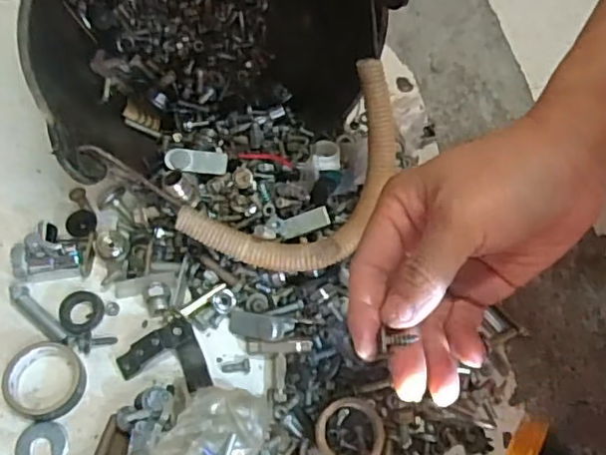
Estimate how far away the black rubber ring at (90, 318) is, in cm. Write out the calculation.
Edges: (58, 312), (104, 312)
True span ~ 3.6 cm
Span in pixels = 104 - 58 = 46 px
Focal length ~ 600 px
Depth = focal length * true span / span in pixels = 600 * 3.6 / 46 = 47.0 cm
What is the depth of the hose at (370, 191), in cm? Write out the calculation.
Edges: (176, 228), (381, 61)
True span ~ 19.5 cm
Span in pixels = sqrt((381 - 176)**2 + (228 - 61)**2) = 264 px
Depth = focal length * true span / span in pixels = 600 * 19.5 / 264 = 44.3 cm
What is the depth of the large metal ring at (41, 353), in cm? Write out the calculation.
Edges: (1, 381), (86, 381)
True span ~ 6.1 cm
Span in pixels = 86 - 1 = 85 px
Depth = focal length * true span / span in pixels = 600 * 6.1 / 85 = 43.1 cm
